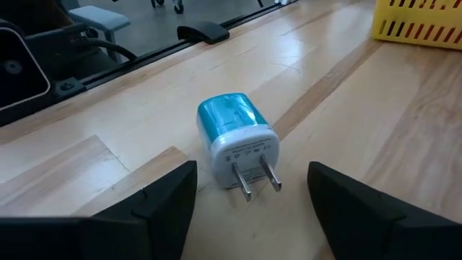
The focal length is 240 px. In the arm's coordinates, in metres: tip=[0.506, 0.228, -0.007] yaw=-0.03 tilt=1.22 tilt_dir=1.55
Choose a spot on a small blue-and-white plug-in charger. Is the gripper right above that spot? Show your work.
Small blue-and-white plug-in charger: at (234, 137)
Going straight down, the gripper lands at: (254, 171)
Error right in the picture ~ -0.008 m
Error up in the picture ~ -0.004 m
Picture right, in the arm's axes = (cos(yaw), sin(yaw)) = (cos(-0.03), sin(-0.03)) = (1.000, -0.030)
Picture up, in the arm's axes = (-sin(yaw), cos(yaw)) = (0.030, 1.000)
Move = error right * picture right + error up * picture up = -0.008 * (1.000, -0.030) + (-0.004) * (0.030, 1.000) = (-0.008, -0.004) m
New position = tip + move = (0.506, 0.228) + (-0.008, -0.004) = (0.498, 0.224) m
Distance to move = sqrt((-0.008)**2 + (-0.004)**2) = 0.009 m
Lined up (within 0.02 m)? 0.009 < 0.02, so yes
